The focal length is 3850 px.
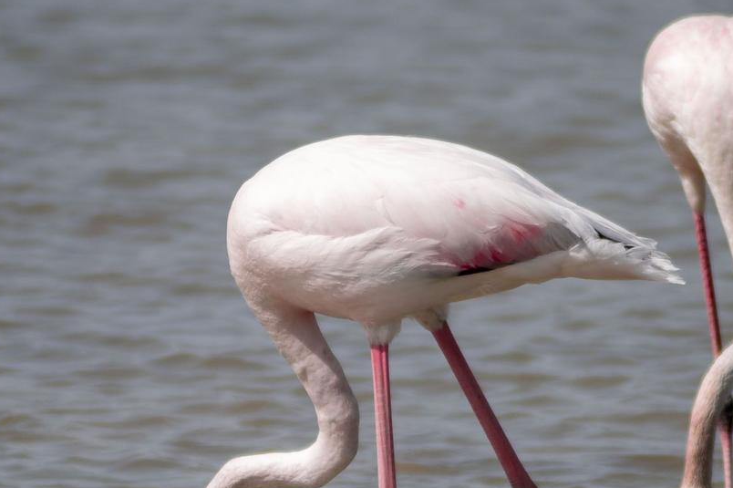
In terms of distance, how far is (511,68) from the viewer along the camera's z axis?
83.0 ft

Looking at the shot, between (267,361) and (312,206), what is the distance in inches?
251

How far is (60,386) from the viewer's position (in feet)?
50.7

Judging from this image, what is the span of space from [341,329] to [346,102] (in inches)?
244

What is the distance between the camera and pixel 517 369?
16176mm

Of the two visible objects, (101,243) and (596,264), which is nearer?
(596,264)

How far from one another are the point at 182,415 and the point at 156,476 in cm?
125

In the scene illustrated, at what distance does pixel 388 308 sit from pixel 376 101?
13480 millimetres

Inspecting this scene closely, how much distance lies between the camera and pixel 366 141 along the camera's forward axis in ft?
34.9

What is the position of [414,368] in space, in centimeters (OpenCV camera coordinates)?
(21, 54, 1662)

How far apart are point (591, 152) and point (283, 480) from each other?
11059mm

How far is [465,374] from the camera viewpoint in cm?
1080

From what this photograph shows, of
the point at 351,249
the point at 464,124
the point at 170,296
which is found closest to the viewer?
the point at 351,249

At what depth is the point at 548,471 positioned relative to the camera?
46.2 ft

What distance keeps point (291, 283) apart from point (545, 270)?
703mm

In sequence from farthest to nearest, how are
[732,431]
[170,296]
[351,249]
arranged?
1. [170,296]
2. [732,431]
3. [351,249]

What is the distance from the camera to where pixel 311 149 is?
34.6 ft

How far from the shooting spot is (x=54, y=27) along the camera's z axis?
2702 cm

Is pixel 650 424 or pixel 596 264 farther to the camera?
pixel 650 424

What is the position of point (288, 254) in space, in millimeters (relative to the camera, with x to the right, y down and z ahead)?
(-205, 29, 10152)

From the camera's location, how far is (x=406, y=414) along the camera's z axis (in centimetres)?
1547

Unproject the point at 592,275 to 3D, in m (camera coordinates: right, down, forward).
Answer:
(0.61, 0.09, 10.40)

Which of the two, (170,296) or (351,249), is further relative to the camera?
(170,296)
